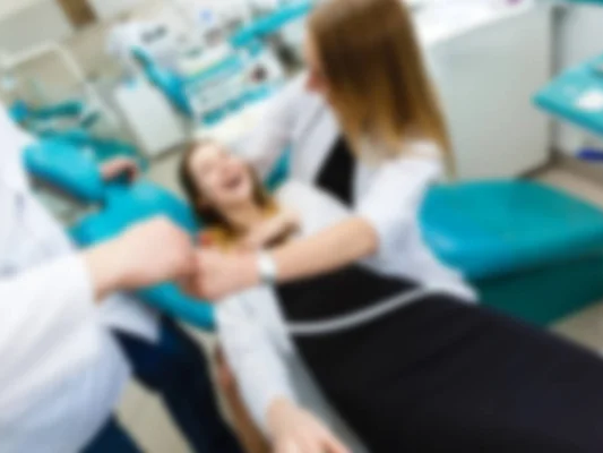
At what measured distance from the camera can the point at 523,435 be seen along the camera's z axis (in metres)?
0.85

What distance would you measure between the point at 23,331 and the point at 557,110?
44.7 inches

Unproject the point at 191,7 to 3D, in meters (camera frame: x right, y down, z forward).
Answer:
(-0.67, -1.34, 3.32)

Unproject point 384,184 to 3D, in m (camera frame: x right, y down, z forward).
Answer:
(0.16, -0.08, 1.04)

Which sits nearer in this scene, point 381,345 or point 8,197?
point 8,197

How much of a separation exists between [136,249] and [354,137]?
572 mm

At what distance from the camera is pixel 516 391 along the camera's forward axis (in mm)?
918

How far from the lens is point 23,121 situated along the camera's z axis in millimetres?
3604

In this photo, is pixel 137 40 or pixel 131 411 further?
pixel 137 40

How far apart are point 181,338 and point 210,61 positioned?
2.12 m

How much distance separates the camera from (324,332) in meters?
1.13

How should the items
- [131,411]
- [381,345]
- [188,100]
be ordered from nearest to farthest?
[381,345] < [131,411] < [188,100]

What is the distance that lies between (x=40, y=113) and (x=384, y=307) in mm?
3317

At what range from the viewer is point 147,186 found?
51.8 inches

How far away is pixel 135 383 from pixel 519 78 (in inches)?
73.3

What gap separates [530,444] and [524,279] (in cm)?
84

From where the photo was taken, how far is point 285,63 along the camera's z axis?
347 cm

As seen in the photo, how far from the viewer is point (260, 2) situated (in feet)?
9.96

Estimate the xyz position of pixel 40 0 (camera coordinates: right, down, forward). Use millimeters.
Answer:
(-1770, -1529, 3666)

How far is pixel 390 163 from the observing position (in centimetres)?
108

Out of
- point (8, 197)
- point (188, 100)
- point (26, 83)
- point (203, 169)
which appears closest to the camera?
point (8, 197)

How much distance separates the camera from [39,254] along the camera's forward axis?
2.94 ft
